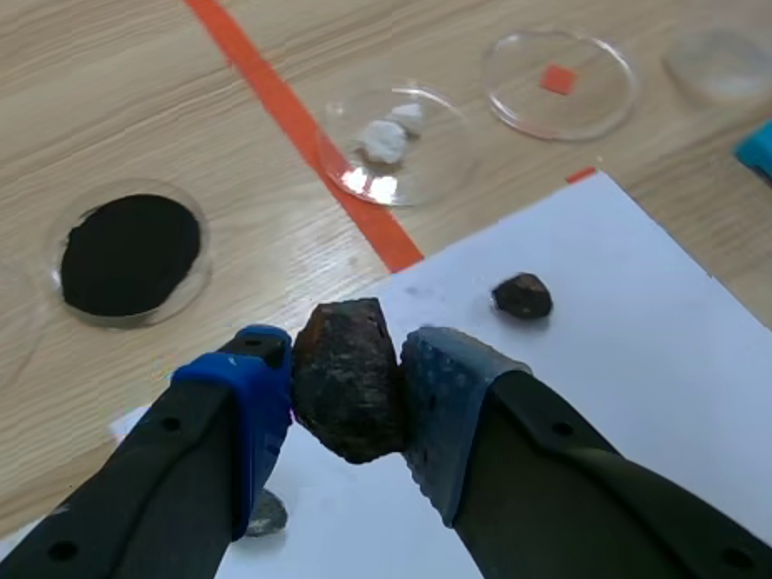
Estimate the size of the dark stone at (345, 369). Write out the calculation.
True size ~ 3.8 cm
Edge pixels: (337, 302), (357, 463)
Apparent size = sqrt((357 - 337)**2 + (463 - 302)**2) = 162 px
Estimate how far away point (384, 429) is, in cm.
13.9
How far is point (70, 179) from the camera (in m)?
0.379
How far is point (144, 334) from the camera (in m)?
0.330
